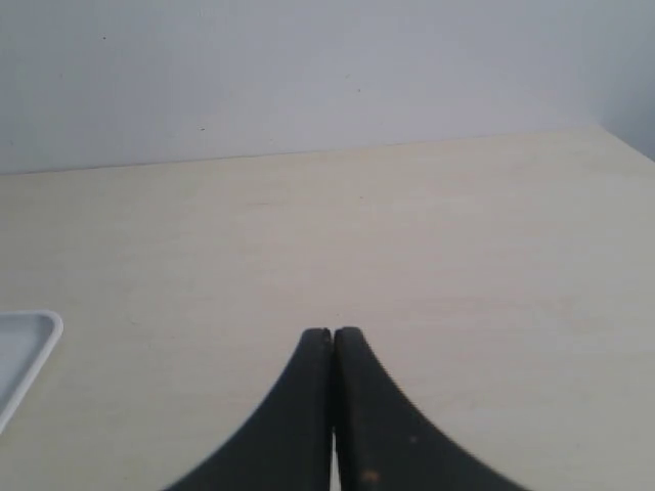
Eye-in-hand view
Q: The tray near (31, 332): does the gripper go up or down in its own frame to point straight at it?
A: In gripper coordinates, the vertical direction toward the tray near (31, 332) is down.
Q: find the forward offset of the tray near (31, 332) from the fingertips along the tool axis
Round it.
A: The approach depth from the fingertips to the tray near (31, 332) is about 25 centimetres.
